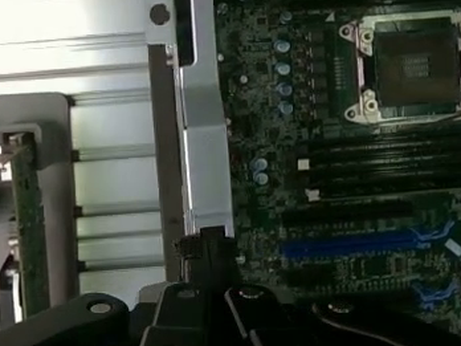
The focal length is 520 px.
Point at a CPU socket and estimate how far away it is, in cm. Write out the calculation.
Pixel: (415, 64)
Opposite edges: (407, 13), (413, 119)
Apparent size = sqrt((413 - 407)^2 + (119 - 13)^2) = 106 px
True size ≈ 7.2 cm
Distance = focal length * true size / apparent size = 520 * 7.2 / 106 = 35.3 cm
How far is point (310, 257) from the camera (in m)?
0.36
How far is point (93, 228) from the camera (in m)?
0.37
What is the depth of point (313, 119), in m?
0.35
